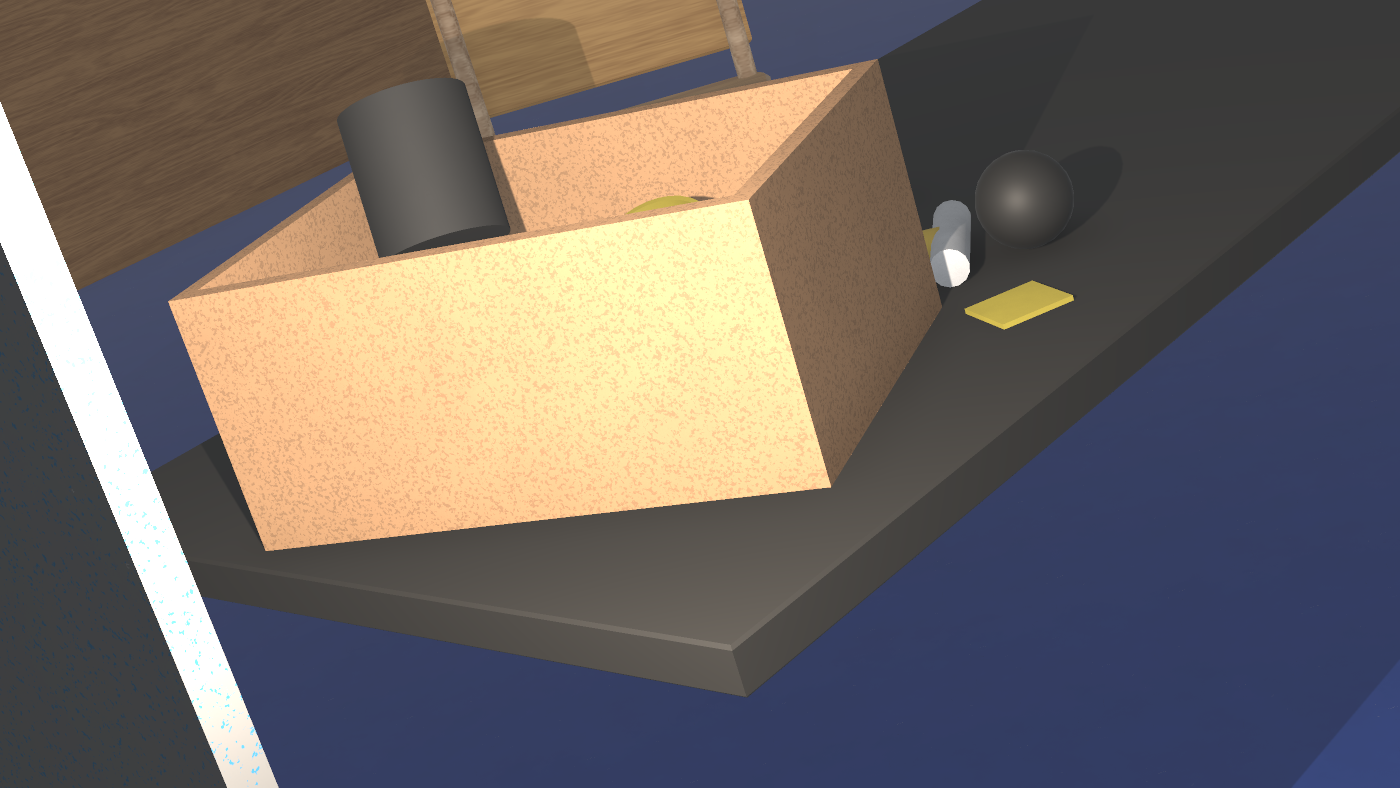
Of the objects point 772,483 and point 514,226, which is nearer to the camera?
point 772,483

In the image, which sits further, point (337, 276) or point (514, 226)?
point (514, 226)

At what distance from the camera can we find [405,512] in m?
1.291

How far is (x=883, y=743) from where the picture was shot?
2153 millimetres

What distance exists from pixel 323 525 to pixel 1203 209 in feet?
2.016

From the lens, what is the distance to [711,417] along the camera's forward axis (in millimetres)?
1191

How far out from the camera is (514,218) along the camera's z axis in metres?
1.469

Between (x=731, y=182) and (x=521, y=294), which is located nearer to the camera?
(x=521, y=294)

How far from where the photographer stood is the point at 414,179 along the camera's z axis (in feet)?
4.386

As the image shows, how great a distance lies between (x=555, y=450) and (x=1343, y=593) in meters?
1.200

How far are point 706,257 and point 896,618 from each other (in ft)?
4.275

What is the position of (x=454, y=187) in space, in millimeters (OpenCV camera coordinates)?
(-153, -129, 1340)

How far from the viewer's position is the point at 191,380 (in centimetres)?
411.8

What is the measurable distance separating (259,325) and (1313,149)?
0.730 meters

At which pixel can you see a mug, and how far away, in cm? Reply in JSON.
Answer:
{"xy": [422, 167], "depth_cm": 133.8}

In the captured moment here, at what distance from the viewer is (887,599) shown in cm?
244.3

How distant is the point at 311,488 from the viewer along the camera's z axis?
1.307m

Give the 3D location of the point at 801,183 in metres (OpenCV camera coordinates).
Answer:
(0.057, -0.117, 1.200)
